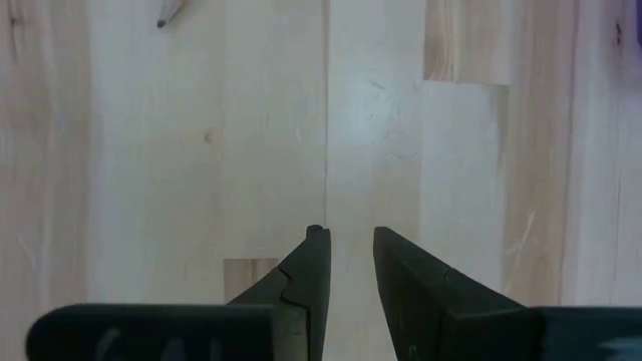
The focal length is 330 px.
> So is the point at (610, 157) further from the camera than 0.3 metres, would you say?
no
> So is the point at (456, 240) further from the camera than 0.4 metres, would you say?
no
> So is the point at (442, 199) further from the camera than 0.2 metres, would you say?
no
